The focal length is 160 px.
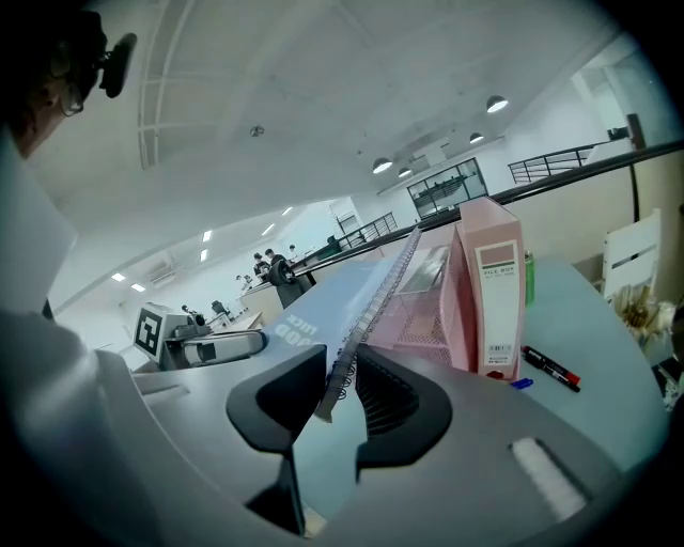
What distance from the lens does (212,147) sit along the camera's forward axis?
178.5 centimetres

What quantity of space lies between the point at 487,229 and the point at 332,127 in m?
4.072

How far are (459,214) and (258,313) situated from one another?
2176 millimetres

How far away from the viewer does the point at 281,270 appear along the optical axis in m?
0.982

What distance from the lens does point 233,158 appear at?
6.887 feet

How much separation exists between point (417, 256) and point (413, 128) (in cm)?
561.0

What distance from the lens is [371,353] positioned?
0.089m

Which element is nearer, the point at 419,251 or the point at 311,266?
the point at 419,251

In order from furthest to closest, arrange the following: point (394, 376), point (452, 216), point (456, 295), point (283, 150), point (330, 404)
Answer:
point (283, 150) → point (452, 216) → point (456, 295) → point (330, 404) → point (394, 376)

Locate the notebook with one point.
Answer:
[320,311]

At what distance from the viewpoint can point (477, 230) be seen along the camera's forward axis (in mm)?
129

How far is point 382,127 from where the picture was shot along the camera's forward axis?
133.24 inches

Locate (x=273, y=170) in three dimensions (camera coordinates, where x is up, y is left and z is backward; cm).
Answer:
(184.1, 136.6, -270.0)

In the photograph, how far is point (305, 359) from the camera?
0.262 feet

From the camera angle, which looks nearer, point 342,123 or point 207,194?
point 207,194

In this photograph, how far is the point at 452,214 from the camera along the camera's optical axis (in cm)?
54.2

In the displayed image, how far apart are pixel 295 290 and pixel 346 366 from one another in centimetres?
93.0

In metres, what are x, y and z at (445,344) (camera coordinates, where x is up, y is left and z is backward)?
(-0.078, -0.100, -0.134)
